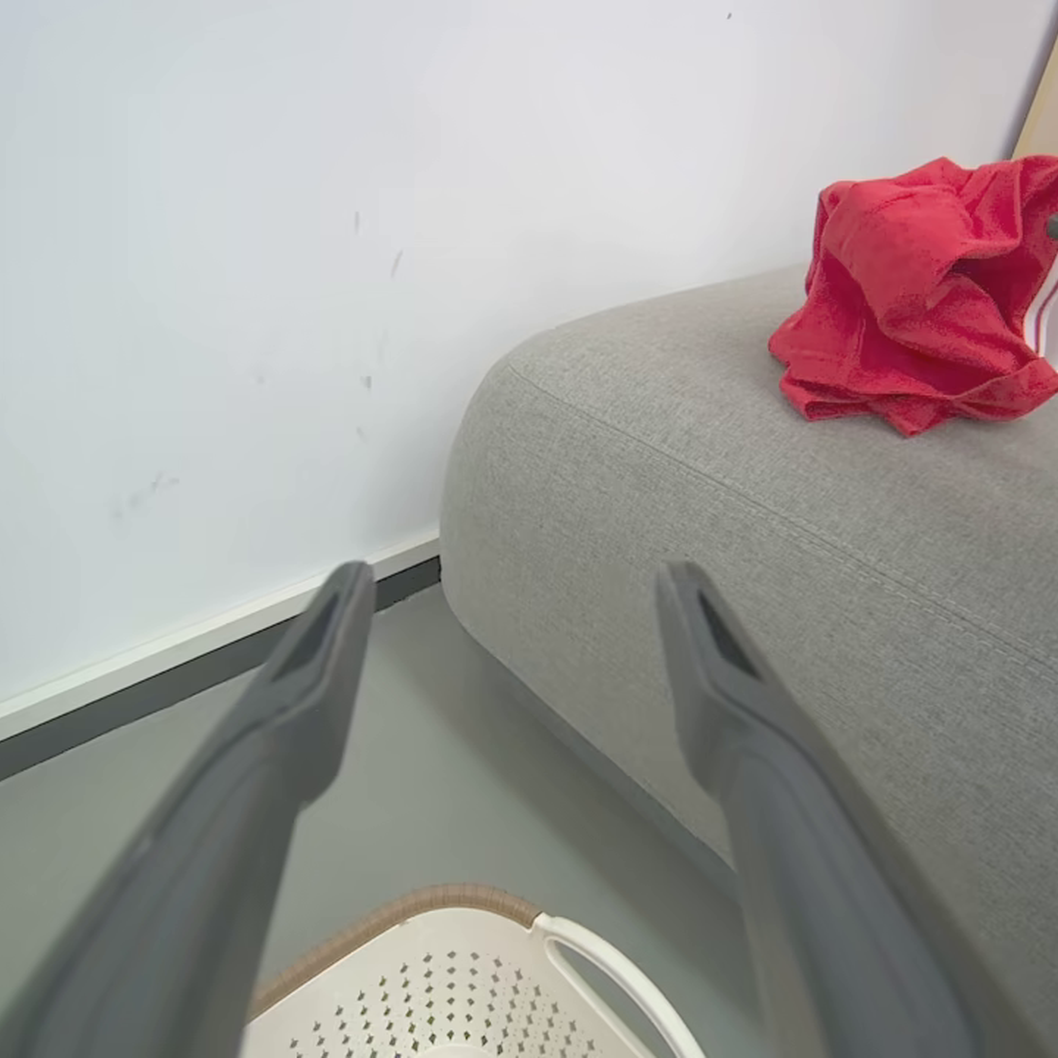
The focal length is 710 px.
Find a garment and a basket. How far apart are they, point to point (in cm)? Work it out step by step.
Garment: pixel (923, 340), depth ≈ 36.6 cm
Basket: pixel (440, 982), depth ≈ 38.3 cm
Difference in the image plane ≈ 43.1 cm
Depth difference = 38.3 − 36.6 = 1.7 cm
Total distance = √(difference in the image plane² + depth difference²) = √(43.1² + 1.7²) = 43.1 cm
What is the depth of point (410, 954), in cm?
36.8
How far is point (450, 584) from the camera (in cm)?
55.8
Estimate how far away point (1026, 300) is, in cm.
37.4
